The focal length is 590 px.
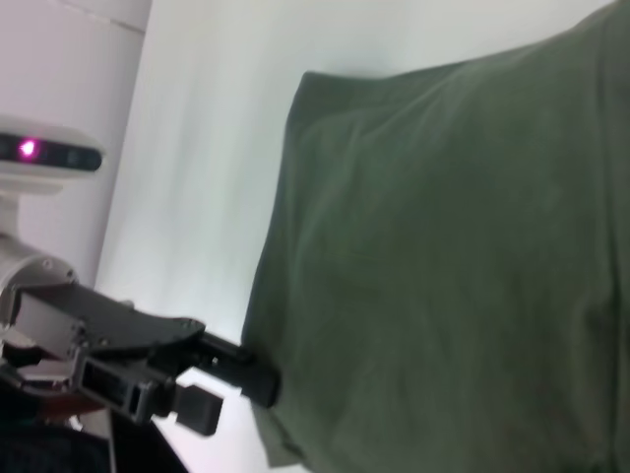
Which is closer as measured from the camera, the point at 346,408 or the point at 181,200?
the point at 346,408

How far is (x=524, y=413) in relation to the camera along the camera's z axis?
0.237m

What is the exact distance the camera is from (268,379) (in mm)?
376

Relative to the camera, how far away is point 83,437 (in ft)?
6.445

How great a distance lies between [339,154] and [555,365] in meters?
0.183

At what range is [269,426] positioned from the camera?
388mm

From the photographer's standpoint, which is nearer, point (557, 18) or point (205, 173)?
point (557, 18)

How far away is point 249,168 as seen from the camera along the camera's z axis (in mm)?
468

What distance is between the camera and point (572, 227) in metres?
0.232

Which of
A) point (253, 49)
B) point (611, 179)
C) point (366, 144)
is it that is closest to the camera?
point (611, 179)

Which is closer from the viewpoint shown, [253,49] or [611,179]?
[611,179]

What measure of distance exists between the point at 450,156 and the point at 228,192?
0.250 metres

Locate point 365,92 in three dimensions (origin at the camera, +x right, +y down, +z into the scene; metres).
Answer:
(0.026, -0.087, 0.352)

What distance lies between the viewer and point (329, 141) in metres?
0.371

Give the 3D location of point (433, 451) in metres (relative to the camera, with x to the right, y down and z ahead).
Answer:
(0.051, 0.097, 0.273)

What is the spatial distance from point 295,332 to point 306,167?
0.349 ft

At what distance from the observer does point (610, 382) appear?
21.1cm

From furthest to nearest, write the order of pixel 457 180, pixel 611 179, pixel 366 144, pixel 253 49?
pixel 253 49 → pixel 366 144 → pixel 457 180 → pixel 611 179

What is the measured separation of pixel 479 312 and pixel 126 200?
1.854 ft

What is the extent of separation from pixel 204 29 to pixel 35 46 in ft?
0.964

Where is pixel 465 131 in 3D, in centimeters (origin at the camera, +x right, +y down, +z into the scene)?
(6.7, -5.0, 27.8)

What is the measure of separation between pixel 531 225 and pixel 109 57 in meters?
0.712

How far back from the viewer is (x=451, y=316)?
0.275 m
